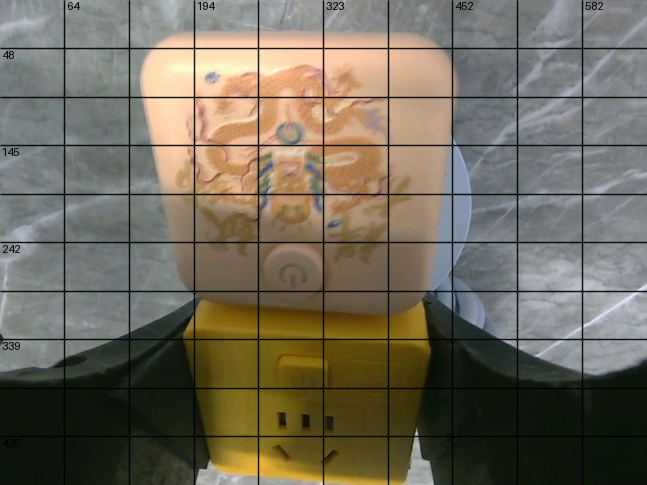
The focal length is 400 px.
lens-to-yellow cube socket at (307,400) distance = 0.100 m
